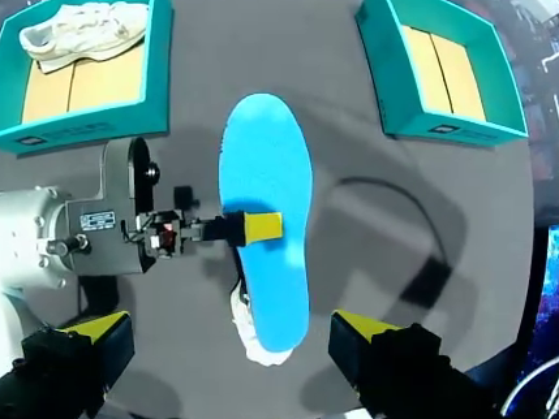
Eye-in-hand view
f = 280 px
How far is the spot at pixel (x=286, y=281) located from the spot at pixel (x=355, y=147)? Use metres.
0.335m
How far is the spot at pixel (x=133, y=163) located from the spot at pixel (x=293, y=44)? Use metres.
0.445m
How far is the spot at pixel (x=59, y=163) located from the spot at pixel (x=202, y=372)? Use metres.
0.509m
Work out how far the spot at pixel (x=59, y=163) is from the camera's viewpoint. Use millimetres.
412mm
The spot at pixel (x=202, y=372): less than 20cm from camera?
no
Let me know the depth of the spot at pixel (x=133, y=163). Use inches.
7.2in
